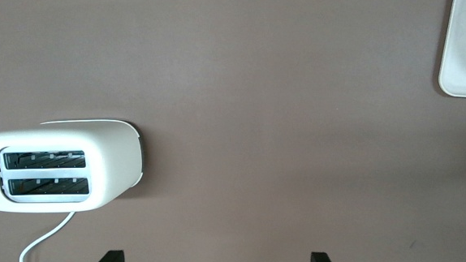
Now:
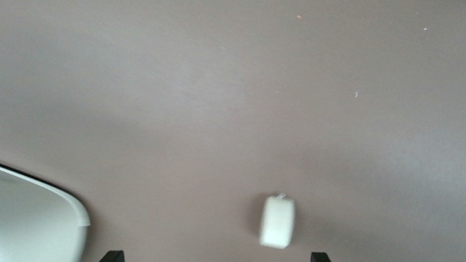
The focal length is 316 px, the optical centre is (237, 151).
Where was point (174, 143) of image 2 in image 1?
[177, 55]
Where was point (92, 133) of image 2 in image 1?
[118, 71]
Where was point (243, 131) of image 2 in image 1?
[221, 27]
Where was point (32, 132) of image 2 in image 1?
[76, 88]
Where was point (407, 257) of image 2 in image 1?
[364, 71]
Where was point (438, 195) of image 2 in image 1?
[369, 18]
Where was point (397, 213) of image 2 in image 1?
[346, 43]
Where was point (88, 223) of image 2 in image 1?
[138, 135]
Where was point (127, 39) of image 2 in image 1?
out of view
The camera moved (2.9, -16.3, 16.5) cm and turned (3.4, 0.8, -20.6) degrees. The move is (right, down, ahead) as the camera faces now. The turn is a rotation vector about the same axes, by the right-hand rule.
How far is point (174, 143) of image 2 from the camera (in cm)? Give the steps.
Match in image 1: (177, 55)
Lens distortion: small
Without the rotation = (177, 55) rotated by (-3.4, -0.8, 20.6) degrees = (207, 59)
Disparity in y = 59 − 143 = -84 px
Pixels from centre = 59 − 151 = -92 px
Depth = (focal length × move down − pixels from centre × move ahead) ÷ disparity = (316 × (-16.3) − (-92) × 16.5) ÷ (-84) = (-5150.8 − (-1518)) ÷ (-84) = -3632.8 ÷ (-84) = 43.2 cm
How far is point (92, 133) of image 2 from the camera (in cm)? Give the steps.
Match in image 1: (118, 71)
Lens distortion: small
Without the rotation = (118, 71) rotated by (-3.4, -0.8, 20.6) degrees = (147, 53)
Disparity in y = 53 − 133 = -80 px
Pixels from centre = 53 − 151 = -98 px
Depth = (focal length × move down − pixels from centre × move ahead) ÷ disparity = (316 × (-16.3) − (-98) × 16.5) ÷ (-80) = (-5150.8 − (-1617)) ÷ (-80) = -3533.8 ÷ (-80) = 44.2 cm
